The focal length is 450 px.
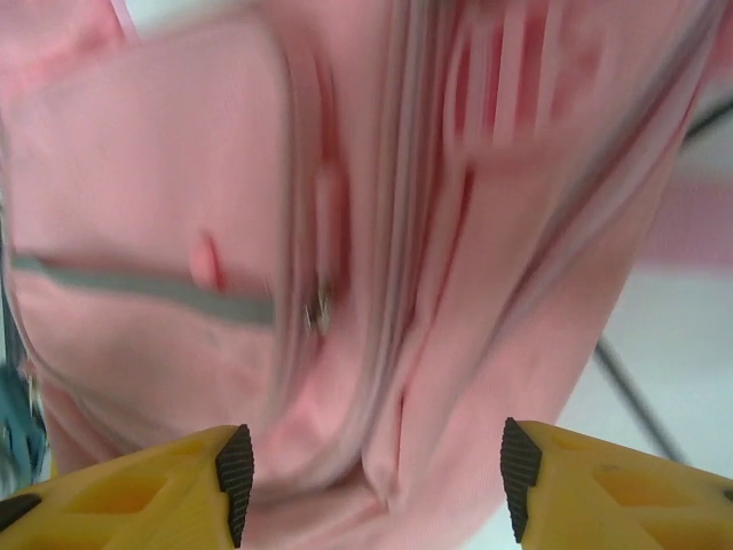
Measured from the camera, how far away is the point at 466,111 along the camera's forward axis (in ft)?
0.37

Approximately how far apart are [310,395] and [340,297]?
36 mm

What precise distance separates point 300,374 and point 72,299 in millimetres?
147

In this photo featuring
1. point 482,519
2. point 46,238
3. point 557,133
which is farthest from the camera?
point 46,238

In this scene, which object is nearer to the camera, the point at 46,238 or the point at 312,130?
the point at 312,130

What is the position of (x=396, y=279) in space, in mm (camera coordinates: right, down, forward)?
(8, 0, 123)

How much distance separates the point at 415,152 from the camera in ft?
0.38

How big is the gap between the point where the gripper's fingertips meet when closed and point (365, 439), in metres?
0.05

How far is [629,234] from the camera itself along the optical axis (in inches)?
4.78

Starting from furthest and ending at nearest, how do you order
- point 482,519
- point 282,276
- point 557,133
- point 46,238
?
point 46,238, point 482,519, point 282,276, point 557,133

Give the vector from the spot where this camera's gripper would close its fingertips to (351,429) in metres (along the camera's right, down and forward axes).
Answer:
(-0.007, 0.011, 0.045)

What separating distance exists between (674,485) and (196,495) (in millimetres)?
70

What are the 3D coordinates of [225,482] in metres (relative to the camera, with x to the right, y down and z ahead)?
(-0.025, 0.036, 0.079)

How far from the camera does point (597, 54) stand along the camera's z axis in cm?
10.3

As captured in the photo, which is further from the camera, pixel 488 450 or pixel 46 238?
pixel 46 238

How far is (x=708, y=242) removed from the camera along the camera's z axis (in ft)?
0.40

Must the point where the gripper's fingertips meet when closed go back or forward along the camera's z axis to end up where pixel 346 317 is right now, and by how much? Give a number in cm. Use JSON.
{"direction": "forward", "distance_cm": 4.0}

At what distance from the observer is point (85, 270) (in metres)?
0.21

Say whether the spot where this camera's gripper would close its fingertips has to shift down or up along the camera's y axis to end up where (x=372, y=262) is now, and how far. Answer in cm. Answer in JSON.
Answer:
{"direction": "up", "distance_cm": 3.9}

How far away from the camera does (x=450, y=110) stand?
113 millimetres

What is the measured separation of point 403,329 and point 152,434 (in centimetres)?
13.0

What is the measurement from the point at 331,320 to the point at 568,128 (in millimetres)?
82

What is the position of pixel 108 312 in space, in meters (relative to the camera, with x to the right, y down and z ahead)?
(-0.117, 0.015, 0.204)

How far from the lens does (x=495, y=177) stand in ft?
0.37

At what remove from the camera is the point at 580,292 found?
5.01 inches
